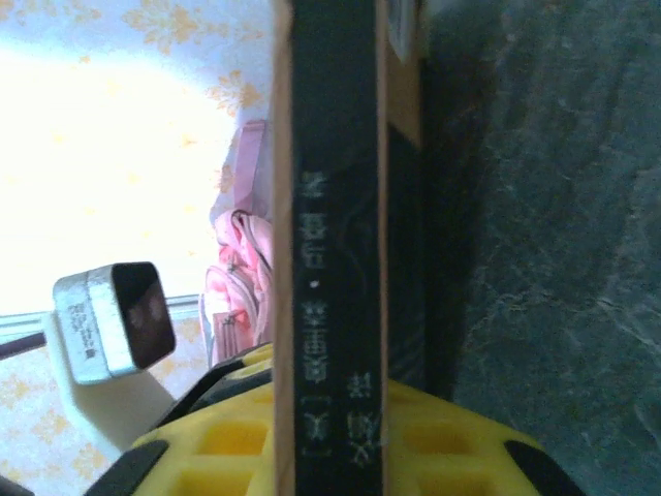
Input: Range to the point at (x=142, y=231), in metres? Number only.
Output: 0.597
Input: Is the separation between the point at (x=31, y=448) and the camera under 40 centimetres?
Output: Nope.
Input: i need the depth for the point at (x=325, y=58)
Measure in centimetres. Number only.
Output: 5.3
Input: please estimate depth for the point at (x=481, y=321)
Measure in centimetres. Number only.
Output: 14.0
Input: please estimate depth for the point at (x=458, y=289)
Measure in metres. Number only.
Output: 0.151
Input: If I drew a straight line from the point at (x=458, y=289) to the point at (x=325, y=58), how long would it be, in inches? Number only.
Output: 4.6
